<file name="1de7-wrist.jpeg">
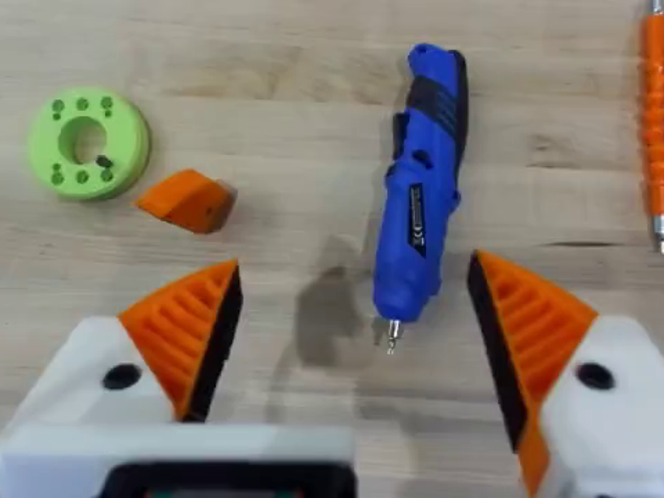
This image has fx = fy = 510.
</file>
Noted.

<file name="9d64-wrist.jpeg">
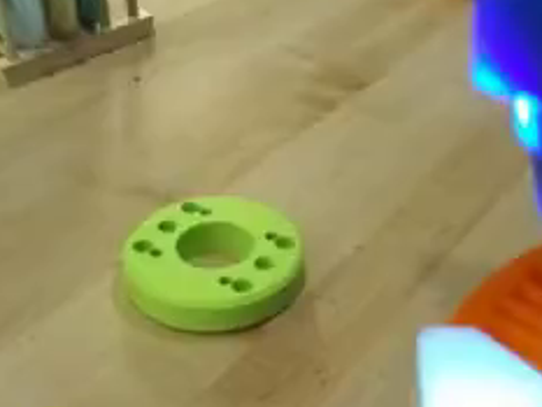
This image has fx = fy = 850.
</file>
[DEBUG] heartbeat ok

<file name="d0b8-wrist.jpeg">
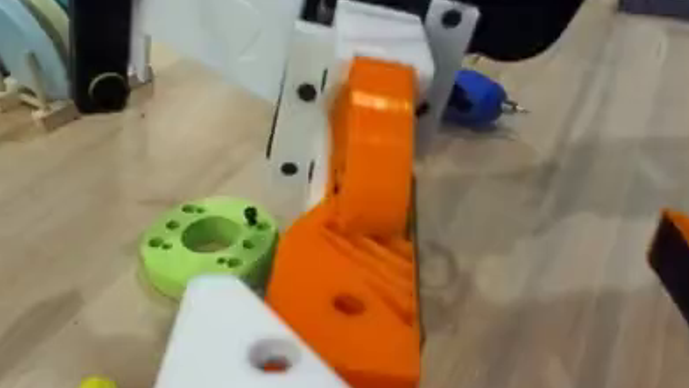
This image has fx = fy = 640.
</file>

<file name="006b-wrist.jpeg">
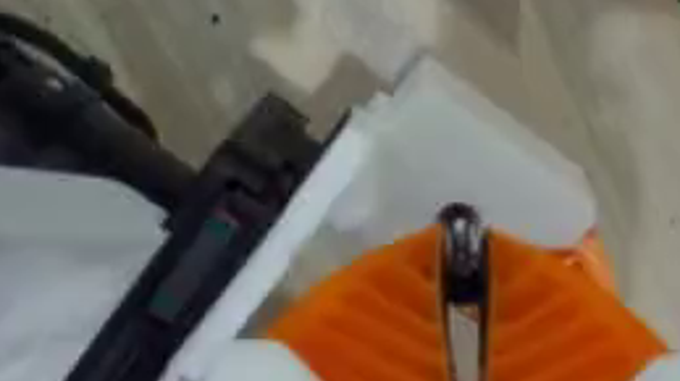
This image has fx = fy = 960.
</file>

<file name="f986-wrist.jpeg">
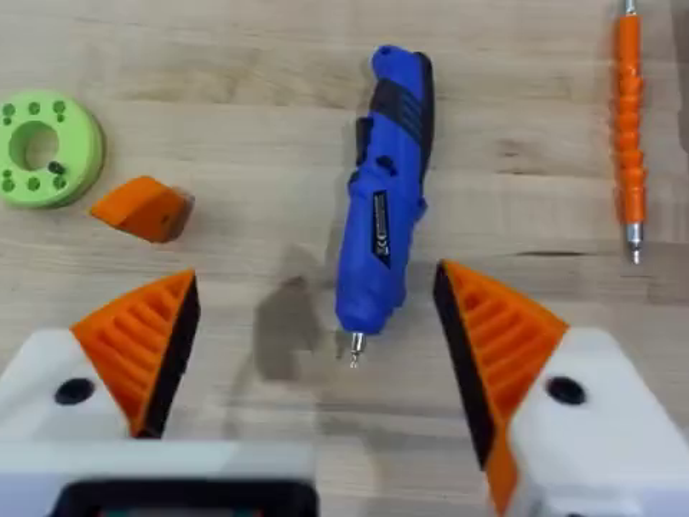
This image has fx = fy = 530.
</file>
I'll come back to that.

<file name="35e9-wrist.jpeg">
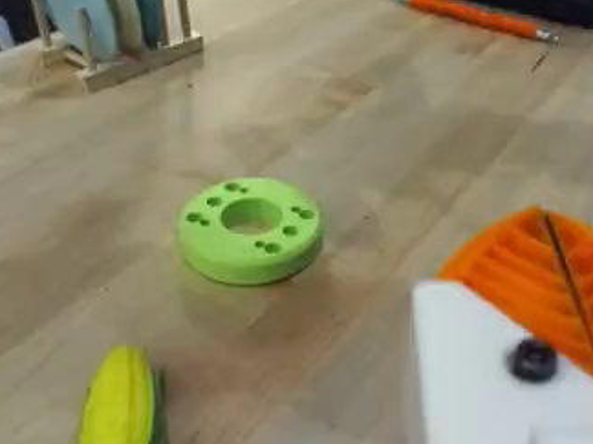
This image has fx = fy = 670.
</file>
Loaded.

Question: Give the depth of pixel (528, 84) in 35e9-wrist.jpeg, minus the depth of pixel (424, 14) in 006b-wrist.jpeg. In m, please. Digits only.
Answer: 0.228

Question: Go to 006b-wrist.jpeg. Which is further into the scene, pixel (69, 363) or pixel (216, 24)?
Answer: pixel (216, 24)

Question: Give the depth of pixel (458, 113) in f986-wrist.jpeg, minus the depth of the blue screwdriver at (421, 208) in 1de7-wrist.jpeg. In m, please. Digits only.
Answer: 0.058

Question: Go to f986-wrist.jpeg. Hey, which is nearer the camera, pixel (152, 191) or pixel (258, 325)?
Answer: pixel (152, 191)

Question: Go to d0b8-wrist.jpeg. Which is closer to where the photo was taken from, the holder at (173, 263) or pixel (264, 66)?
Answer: pixel (264, 66)

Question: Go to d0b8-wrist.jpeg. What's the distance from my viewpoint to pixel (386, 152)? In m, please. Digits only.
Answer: 0.177

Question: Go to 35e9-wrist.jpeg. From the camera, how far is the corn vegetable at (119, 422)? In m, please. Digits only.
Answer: 0.302

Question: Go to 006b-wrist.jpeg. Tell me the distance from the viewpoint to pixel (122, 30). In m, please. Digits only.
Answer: 0.405

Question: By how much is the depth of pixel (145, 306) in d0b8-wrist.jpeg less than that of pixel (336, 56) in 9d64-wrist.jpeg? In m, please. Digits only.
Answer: 0.245

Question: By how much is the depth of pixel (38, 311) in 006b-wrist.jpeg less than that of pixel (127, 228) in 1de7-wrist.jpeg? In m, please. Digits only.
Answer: 0.204

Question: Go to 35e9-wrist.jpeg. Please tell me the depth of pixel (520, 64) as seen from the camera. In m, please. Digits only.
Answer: 0.650

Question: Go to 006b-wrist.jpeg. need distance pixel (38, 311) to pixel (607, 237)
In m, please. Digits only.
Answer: 0.265

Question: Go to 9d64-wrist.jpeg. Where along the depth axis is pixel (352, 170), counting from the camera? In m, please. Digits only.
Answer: 0.518

